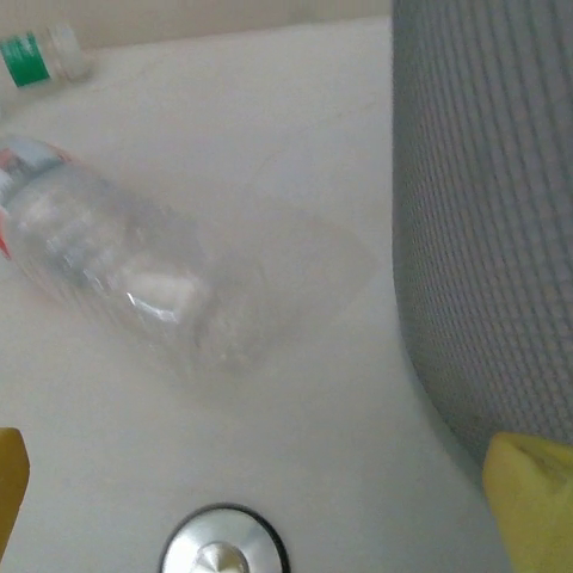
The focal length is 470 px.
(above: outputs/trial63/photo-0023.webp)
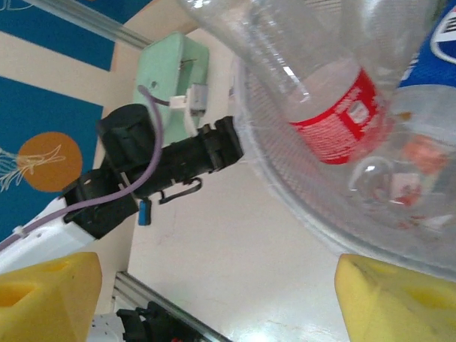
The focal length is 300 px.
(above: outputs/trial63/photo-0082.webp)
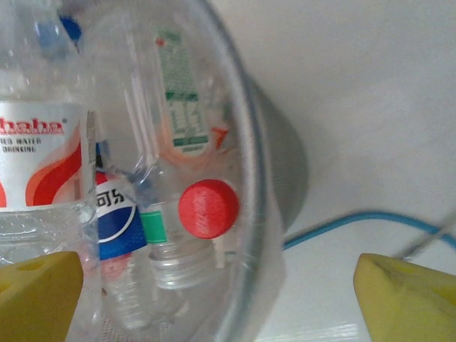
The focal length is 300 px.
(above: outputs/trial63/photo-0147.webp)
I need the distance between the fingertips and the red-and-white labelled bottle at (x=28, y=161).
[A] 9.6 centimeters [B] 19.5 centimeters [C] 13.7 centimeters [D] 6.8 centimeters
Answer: A
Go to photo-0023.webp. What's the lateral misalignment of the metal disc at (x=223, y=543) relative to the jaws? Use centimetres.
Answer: 1.1 centimeters left
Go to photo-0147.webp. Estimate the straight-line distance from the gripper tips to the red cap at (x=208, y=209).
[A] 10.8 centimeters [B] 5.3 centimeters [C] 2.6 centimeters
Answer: B
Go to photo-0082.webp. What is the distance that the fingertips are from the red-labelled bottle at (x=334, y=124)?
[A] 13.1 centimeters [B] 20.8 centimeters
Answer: A
